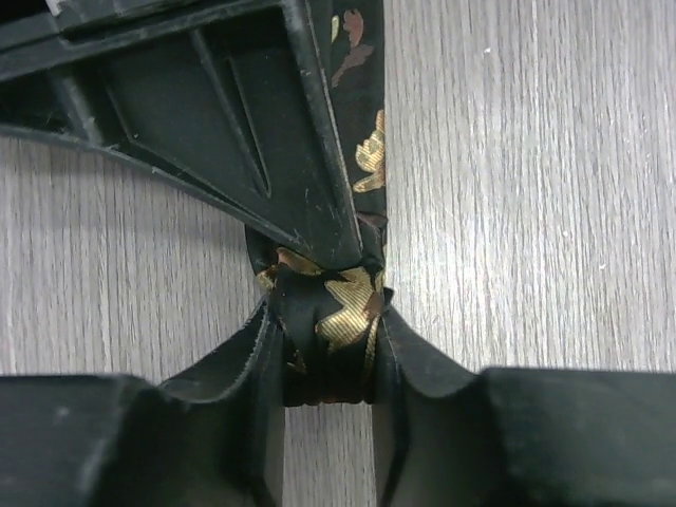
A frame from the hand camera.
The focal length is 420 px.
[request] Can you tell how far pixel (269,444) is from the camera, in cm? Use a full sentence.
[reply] Pixel (269,444) is at a depth of 8.4 cm.
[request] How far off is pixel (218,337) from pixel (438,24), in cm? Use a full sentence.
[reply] The estimated distance from pixel (218,337) to pixel (438,24) is 14.6 cm.
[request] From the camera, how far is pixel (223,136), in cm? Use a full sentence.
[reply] Looking through the camera, pixel (223,136) is about 10.8 cm away.
